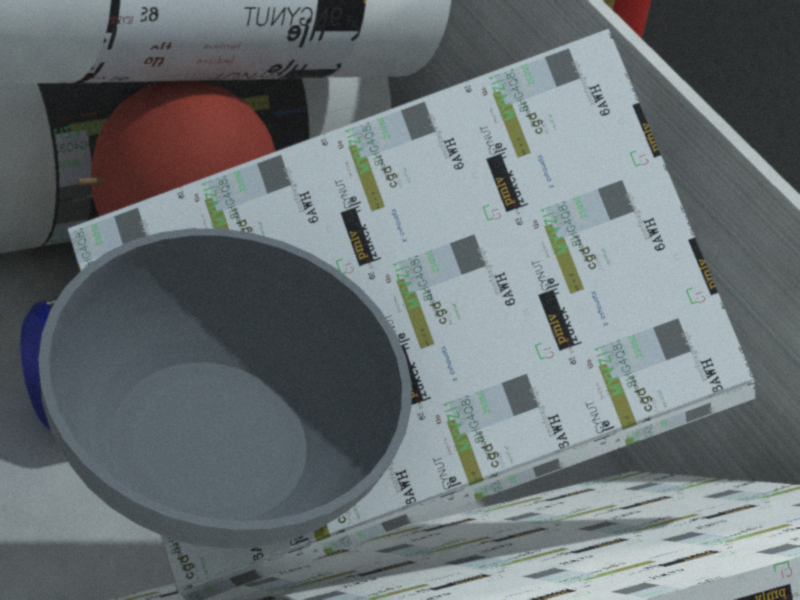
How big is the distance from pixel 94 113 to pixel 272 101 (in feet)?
0.260

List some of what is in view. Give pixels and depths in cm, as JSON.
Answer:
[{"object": "bowl", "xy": [223, 386], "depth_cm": 74.3}]

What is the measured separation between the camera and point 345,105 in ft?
3.286

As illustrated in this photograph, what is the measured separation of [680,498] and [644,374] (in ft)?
0.261

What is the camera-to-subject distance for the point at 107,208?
0.900 m

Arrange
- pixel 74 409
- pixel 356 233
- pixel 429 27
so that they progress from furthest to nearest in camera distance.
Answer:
pixel 429 27 → pixel 356 233 → pixel 74 409

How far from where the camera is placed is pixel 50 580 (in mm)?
842

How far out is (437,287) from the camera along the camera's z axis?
75.2 cm

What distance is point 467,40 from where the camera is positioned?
988 millimetres

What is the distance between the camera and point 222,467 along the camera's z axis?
0.723 metres

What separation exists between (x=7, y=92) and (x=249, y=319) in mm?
237

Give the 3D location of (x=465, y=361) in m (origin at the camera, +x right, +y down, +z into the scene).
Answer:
(0.021, 0.020, 0.742)

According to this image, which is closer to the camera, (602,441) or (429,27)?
(602,441)

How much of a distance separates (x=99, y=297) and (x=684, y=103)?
0.247 m

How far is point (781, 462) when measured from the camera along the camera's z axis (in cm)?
83.8

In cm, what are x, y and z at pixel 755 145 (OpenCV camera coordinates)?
(17.7, -7.7, 115.8)

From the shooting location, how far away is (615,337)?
2.418 feet

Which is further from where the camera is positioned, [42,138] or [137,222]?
[42,138]
